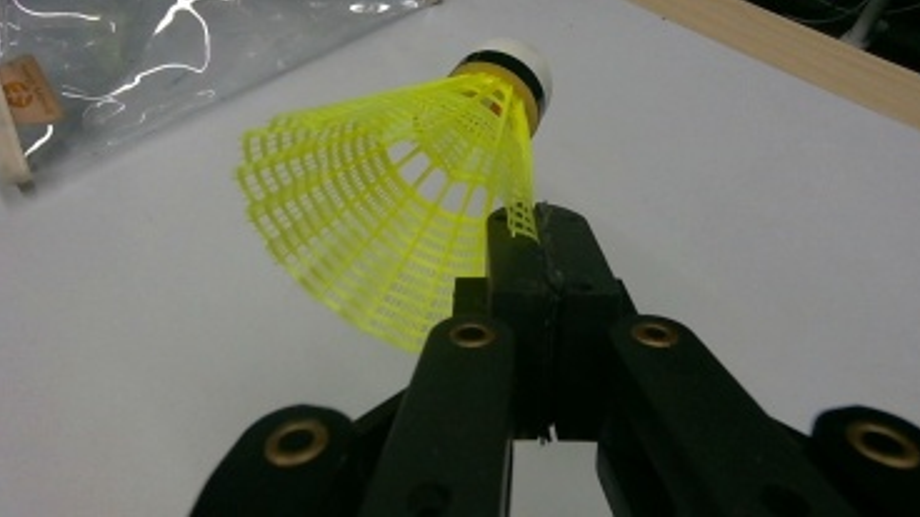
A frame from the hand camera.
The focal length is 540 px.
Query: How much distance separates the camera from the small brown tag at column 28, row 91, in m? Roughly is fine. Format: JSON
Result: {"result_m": 0.25}
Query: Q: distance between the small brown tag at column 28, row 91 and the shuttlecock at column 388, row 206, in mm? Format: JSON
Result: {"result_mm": 215}
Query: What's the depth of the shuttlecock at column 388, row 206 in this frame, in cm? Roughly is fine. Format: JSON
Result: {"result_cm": 15}
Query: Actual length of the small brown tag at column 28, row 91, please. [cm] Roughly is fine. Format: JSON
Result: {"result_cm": 3}
